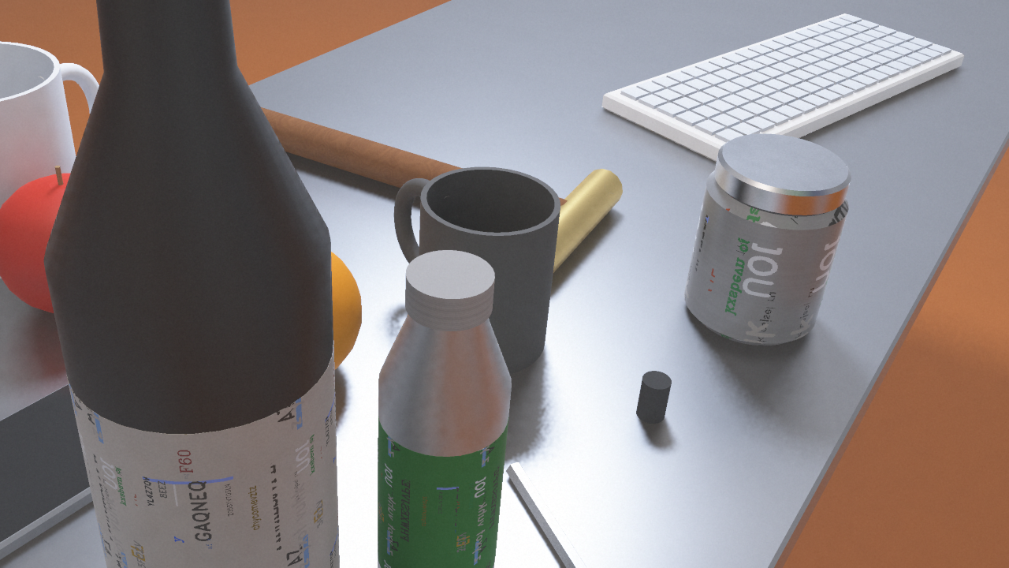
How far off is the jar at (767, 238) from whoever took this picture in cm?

54.0 cm

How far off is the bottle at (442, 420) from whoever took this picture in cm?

35.4 cm

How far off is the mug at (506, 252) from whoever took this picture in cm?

50.2 cm

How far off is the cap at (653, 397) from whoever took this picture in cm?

51.2 cm

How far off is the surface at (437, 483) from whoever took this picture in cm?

37.0 cm

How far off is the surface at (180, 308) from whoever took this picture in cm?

25.6 cm

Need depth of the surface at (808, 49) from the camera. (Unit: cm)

94.0 cm

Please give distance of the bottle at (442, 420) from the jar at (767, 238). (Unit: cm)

25.4 cm

